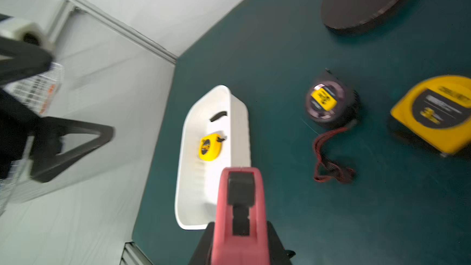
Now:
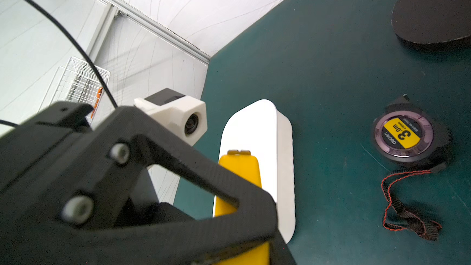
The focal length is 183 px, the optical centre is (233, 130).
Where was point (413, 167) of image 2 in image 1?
[335, 127]
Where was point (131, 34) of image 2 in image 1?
[90, 31]
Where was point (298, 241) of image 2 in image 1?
hidden
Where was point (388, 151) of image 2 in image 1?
[315, 115]
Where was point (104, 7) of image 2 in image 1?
[58, 2]
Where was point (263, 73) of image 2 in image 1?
[224, 66]
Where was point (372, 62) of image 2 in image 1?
[308, 48]
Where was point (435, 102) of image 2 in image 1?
[350, 75]
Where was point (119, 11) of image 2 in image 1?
[75, 7]
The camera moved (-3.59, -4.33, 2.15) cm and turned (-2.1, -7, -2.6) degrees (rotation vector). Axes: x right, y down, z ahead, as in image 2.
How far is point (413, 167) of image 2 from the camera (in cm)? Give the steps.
Same point in image 1: (335, 127)
Lens distortion: small
Corrected for the turn = (335, 127) rotated by (2.1, 7, 2.6) degrees = (367, 125)
Shift in x = 367 - 413 = -46 px
Pixels from centre = 367 - 233 = 134 px
Depth = (focal length * move right - pixels from centre * move ahead) / shift = (183 * (-3.59) - 134 * 2.15) / (-46) = (-656.97 - 288.1) / (-46) = -945.07 / (-46) = 20.5 cm
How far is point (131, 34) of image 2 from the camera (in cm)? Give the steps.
Same point in image 1: (90, 31)
Lens distortion: small, but non-square pixels can throw off triangulation
Depth by eye ~ 66.9 cm
